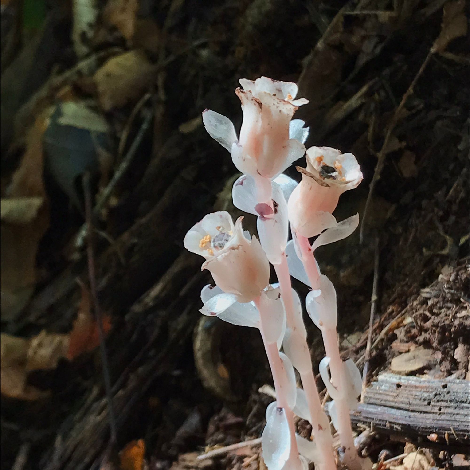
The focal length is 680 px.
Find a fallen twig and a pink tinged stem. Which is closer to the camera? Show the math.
Fallen twig: pixel (97, 307), depth ≈ 18.5 cm
Pink tinged stem: pixel (341, 400), depth ≈ 12.5 cm
Depths: 12.5 < 18.5
Closer: pink tinged stem
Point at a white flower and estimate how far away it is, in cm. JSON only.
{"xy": [260, 128], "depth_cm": 10.9}
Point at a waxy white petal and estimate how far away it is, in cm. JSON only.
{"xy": [274, 228], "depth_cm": 11.5}
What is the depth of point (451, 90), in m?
0.15
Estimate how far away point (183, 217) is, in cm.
18.8
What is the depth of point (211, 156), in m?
0.19
